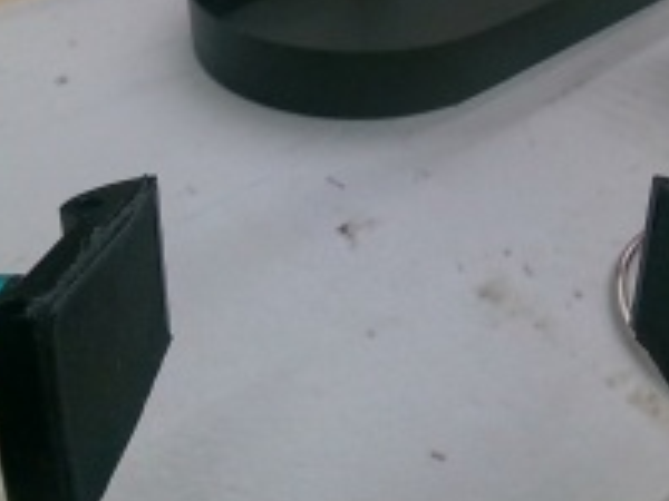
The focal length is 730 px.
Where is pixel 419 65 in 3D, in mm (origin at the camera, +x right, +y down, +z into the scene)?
(32, -70, 271)

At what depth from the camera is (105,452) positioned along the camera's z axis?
0.084 metres

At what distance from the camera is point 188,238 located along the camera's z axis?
0.773 feet

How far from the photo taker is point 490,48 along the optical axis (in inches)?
11.16

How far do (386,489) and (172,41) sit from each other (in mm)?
238

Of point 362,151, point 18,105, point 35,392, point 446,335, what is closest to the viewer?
point 35,392

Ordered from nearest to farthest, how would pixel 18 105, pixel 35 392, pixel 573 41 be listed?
pixel 35 392, pixel 18 105, pixel 573 41

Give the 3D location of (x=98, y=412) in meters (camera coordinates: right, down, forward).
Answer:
(-0.026, 0.018, 0.082)

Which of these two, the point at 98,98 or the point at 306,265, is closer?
the point at 306,265

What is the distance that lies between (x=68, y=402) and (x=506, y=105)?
0.248 meters

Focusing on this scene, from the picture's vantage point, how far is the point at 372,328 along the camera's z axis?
0.679 ft

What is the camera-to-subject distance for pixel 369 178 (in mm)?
257

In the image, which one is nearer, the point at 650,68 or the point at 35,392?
the point at 35,392

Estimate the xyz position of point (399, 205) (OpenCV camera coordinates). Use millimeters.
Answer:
(22, -16, 246)

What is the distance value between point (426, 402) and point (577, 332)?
0.165 feet

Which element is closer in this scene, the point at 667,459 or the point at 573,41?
the point at 667,459

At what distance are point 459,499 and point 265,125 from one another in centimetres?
16.4

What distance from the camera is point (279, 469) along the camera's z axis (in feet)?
0.577

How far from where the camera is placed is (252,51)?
27.7cm

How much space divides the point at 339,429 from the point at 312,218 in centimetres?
8.1

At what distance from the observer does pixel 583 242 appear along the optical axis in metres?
0.232

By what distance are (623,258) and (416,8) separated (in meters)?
0.185

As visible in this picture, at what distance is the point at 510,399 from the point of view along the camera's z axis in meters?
0.190
